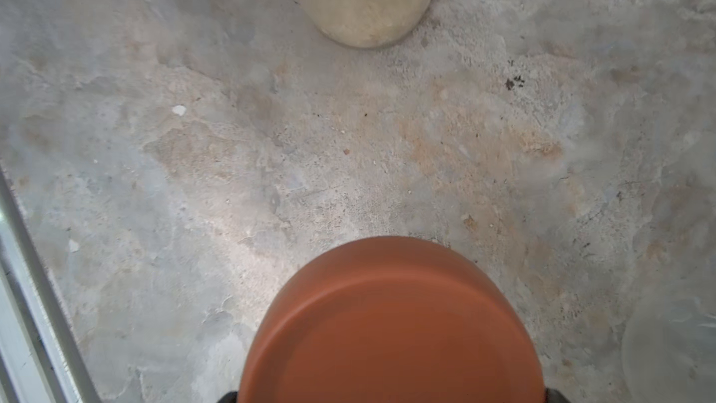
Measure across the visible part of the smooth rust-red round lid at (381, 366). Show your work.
True size ≈ 7.0 cm
Edges: (245, 366), (540, 366)
Apparent size = 540 - 245 = 295 px
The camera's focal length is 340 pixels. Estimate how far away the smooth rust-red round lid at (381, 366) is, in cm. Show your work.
Distance from the camera = focal length · true size / apparent size = 340 · 7.0 / 295 = 8.1 cm
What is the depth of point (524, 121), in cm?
20.9
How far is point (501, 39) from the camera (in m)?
0.21
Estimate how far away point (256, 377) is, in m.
0.08
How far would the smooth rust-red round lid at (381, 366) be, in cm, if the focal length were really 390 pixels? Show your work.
Distance from the camera = focal length · true size / apparent size = 390 · 7.0 / 295 = 9.3 cm
